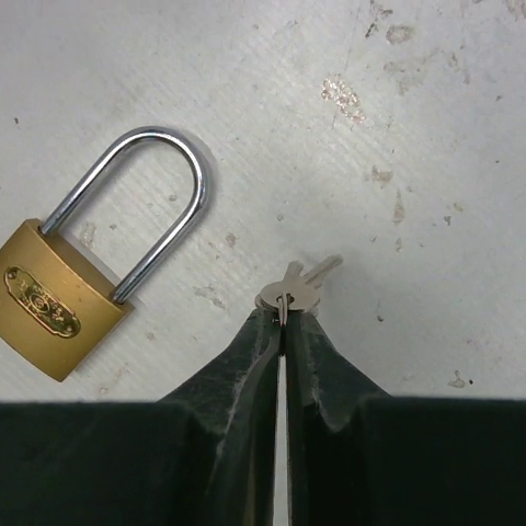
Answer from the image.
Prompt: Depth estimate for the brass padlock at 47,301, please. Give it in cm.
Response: It's 20 cm away.

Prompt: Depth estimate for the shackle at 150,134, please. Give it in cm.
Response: It's 19 cm away.

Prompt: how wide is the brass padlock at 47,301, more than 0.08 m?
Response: no

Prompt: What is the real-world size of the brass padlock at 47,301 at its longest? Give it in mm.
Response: Roughly 114 mm at its longest.

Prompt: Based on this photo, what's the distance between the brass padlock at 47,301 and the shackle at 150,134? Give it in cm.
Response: About 8 cm.

